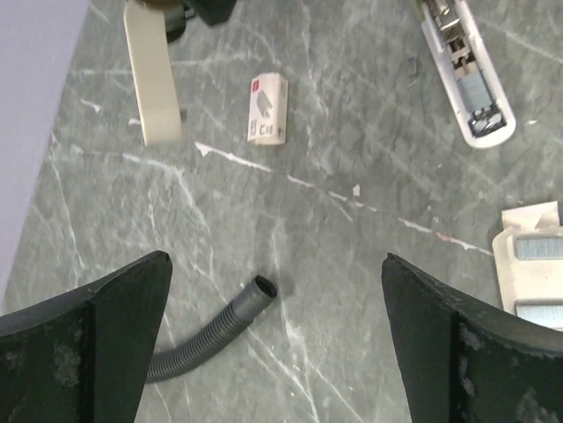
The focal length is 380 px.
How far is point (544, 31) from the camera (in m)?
0.231
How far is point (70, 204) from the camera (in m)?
0.476
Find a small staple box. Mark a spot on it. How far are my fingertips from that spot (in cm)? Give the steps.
Where the fingertips would meet: at (274, 258), depth: about 14.9 cm
Small staple box: at (268, 88), depth: about 30.9 cm
Forward = object depth - fingertip depth = 30.9 - 14.9 = 16.0 cm
Right of the fingertips: about -1.1 cm
Down from the fingertips: about -11.9 cm
Total distance = sqrt(forward^2 + right^2 + down^2) = sqrt(16.0^2 + (-1.1)^2 + (-11.9)^2) = 20.0 cm
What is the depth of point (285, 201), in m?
0.315
